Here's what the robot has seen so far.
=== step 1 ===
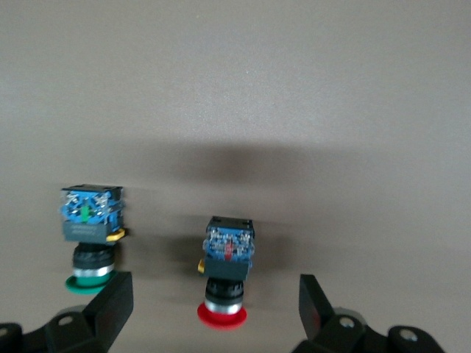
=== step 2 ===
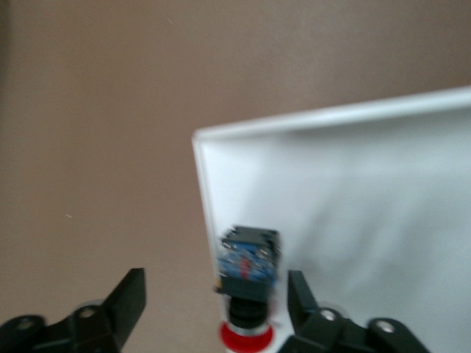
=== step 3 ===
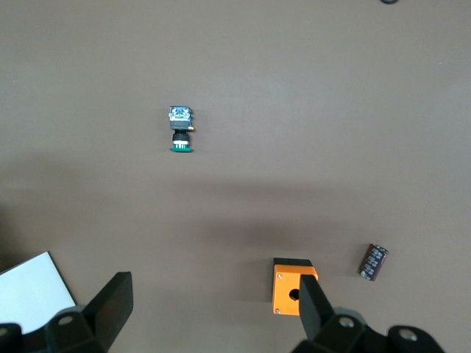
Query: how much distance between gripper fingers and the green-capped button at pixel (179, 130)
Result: I'd put it at 0.375 meters.
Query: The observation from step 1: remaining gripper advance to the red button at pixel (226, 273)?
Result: Roughly 0.038 meters ahead of the tips.
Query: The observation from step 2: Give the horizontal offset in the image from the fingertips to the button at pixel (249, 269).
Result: Estimate: 0.019 meters right.
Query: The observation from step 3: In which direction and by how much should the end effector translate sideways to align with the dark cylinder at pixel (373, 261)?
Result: Roughly 0.260 meters right for the dark cylinder at pixel (373, 261).
